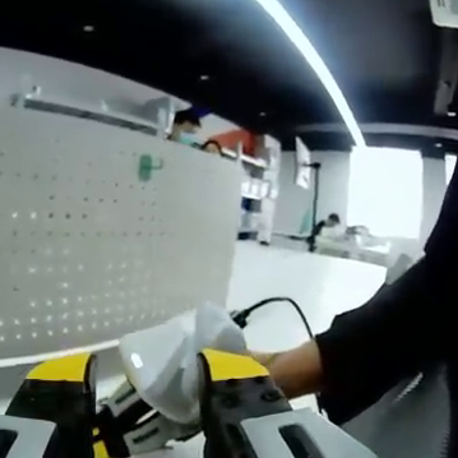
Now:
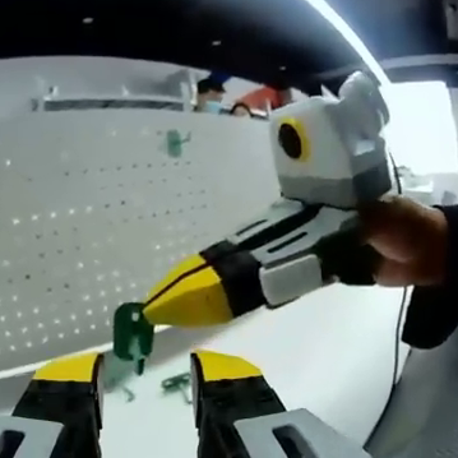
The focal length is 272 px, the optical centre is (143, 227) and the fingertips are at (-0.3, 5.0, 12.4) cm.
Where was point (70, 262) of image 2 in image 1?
[23, 265]
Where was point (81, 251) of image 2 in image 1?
[35, 257]
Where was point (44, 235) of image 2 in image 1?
[2, 233]
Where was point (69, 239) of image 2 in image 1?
[26, 242]
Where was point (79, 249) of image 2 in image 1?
[34, 254]
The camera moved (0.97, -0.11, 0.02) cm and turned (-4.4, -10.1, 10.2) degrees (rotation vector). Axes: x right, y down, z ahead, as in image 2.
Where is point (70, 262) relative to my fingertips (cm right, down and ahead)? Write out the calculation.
In image 1: (23, 265)
Lens distortion: too large to triangulate
Depth by eye ≈ 37.1 cm
Right of the camera ≈ -10.2 cm
Down from the camera ≈ 4.9 cm
From the fingertips = (right, down, depth) − fingertips = (-10.2, 4.9, 37.1) − (-0.3, 5.0, 12.4) = (-9.9, -0.1, 24.7) cm
If I closed now, would that point be between the fingertips? no
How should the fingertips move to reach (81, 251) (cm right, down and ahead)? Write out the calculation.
In image 1: (35, 257)
Lens distortion: too large to triangulate
Depth by eye ≈ 37.7 cm
Right of the camera ≈ -8.8 cm
Down from the camera ≈ 3.5 cm
From the fingertips = (right, down, depth) − fingertips = (-8.8, 3.5, 37.7) − (-0.3, 5.0, 12.4) = (-8.5, -1.5, 25.3) cm
If I closed now, would that point be between the fingertips? no
